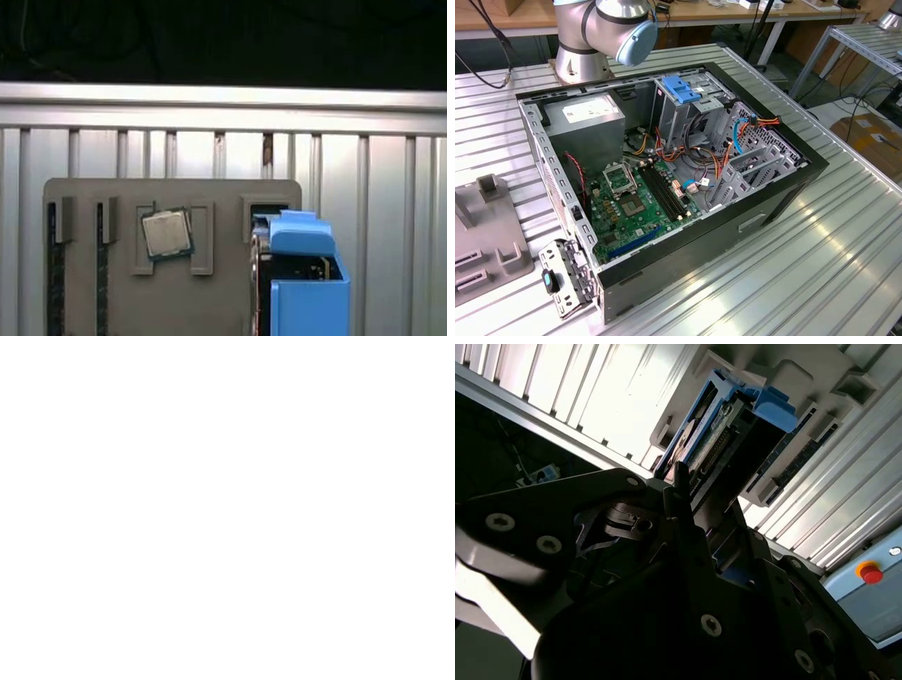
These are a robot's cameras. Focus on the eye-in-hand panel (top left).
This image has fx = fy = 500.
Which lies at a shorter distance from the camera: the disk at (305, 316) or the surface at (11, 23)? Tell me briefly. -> the disk at (305, 316)
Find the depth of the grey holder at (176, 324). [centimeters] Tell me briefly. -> It's 39.8 cm away.
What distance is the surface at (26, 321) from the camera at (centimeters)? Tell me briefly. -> Estimated at 41.2 cm.
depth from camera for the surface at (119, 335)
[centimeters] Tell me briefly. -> Close to 39.9 cm.
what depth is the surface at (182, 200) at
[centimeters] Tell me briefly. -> 40.0 cm, roughly.
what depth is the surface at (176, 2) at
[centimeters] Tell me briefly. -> It's about 126.2 cm away.
